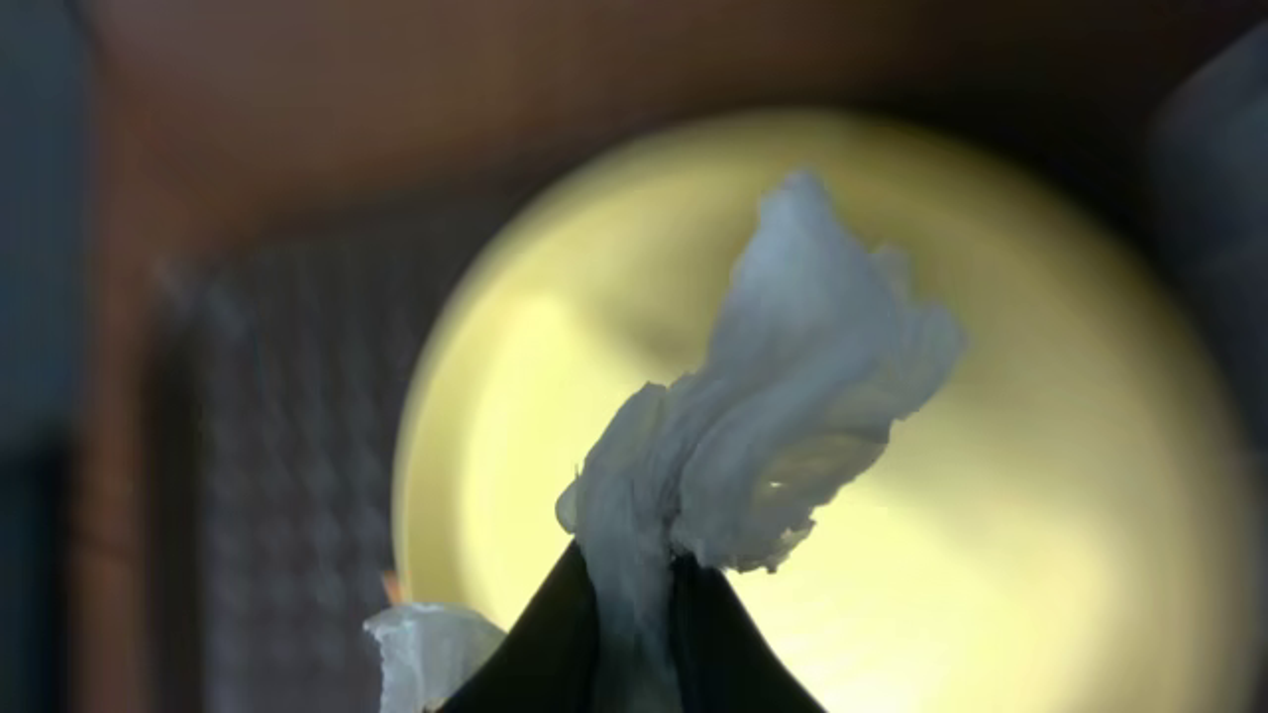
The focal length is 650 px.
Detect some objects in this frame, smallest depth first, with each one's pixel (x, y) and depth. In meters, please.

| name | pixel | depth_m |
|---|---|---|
| yellow bowl | [1062, 527] | 0.142 |
| dark gray textured mat | [274, 424] | 0.204 |

